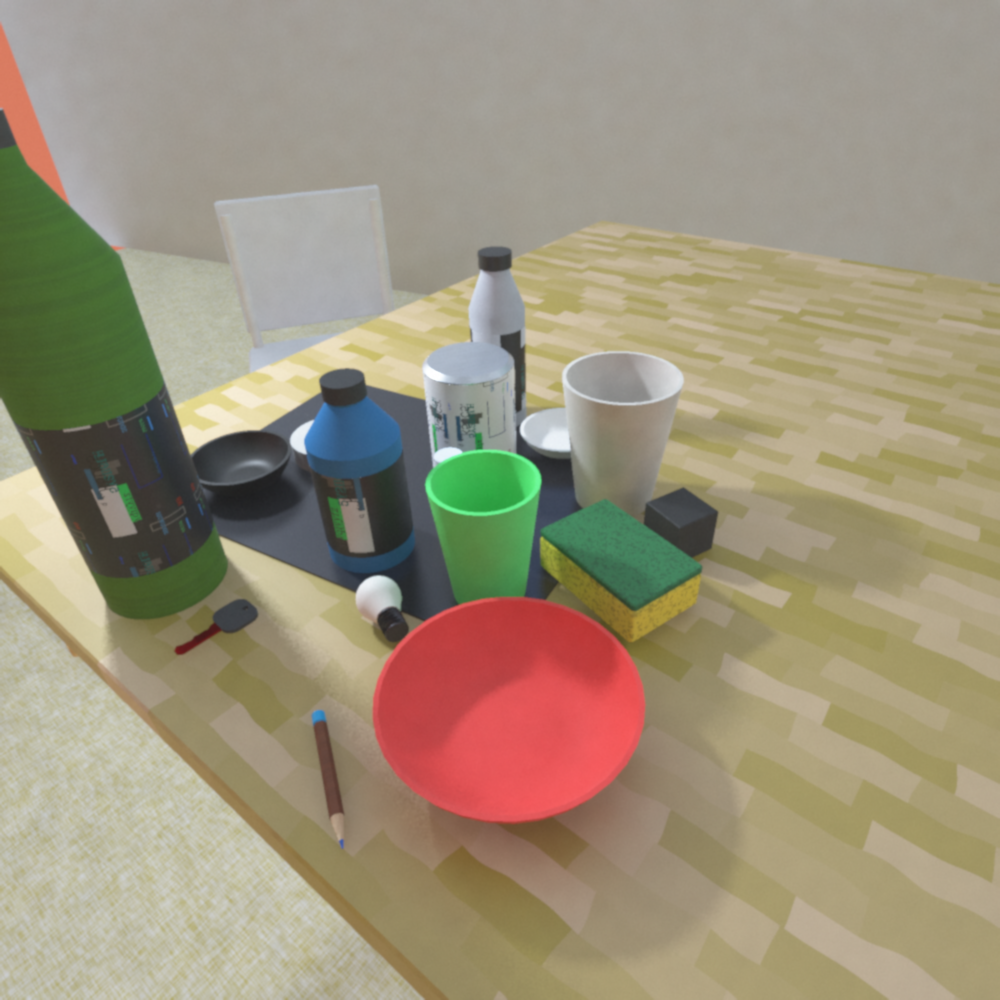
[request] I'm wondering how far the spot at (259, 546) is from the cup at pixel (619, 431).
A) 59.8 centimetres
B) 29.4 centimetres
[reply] B
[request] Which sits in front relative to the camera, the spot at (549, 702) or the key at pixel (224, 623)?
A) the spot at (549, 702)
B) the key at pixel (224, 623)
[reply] A
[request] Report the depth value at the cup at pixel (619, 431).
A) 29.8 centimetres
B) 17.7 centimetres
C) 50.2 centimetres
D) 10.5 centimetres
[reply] C
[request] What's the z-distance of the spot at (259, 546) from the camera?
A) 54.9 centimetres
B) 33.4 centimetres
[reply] A
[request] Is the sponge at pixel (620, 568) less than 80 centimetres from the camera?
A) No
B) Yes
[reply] B
